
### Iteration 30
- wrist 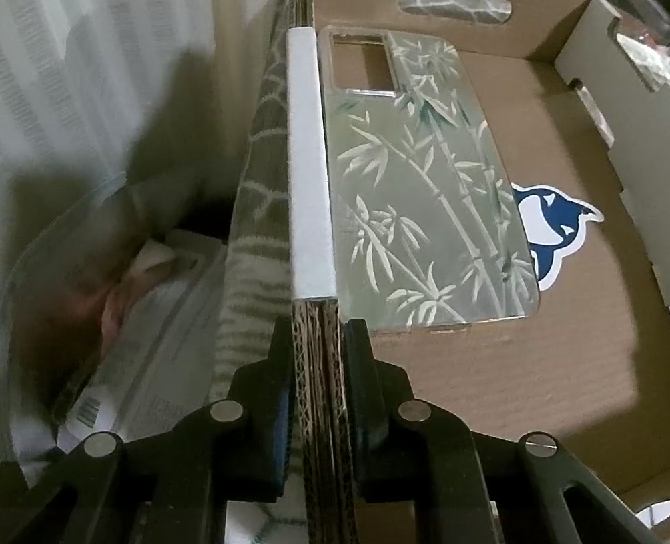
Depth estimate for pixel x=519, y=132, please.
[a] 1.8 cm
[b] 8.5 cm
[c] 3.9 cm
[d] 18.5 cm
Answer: [d]
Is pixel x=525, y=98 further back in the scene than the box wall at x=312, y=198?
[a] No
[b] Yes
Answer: [b]
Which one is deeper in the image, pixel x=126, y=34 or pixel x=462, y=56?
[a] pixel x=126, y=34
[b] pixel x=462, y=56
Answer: [a]
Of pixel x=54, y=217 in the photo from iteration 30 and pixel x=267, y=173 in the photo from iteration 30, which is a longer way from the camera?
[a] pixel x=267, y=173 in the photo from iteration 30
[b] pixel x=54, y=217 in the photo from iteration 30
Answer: [b]

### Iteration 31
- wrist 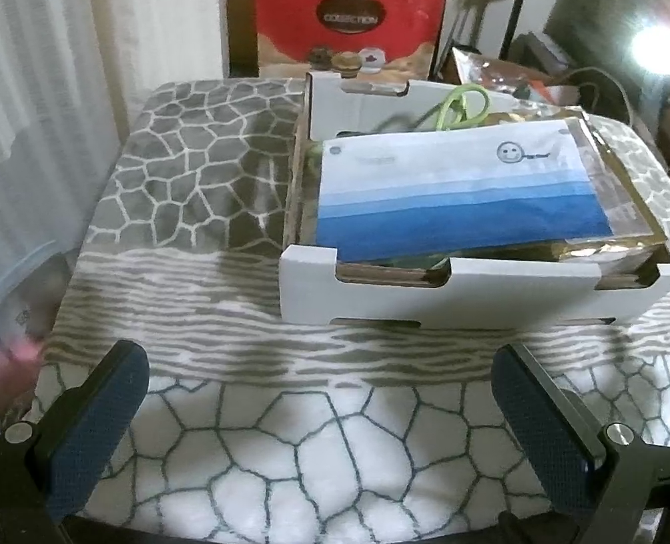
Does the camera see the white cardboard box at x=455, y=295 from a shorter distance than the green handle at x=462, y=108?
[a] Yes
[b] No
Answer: [a]
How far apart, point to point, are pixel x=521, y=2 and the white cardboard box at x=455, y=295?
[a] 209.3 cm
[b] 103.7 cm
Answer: [b]
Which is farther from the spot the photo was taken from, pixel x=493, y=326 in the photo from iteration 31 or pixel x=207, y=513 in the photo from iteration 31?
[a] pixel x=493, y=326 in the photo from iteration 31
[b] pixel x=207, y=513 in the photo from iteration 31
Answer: [a]
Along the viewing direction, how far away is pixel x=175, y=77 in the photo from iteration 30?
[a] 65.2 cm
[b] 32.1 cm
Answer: [b]
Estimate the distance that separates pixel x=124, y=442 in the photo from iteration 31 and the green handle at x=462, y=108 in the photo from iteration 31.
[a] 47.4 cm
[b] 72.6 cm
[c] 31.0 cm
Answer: [c]
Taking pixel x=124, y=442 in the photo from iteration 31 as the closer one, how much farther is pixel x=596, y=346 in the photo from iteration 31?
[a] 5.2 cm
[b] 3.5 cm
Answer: [a]
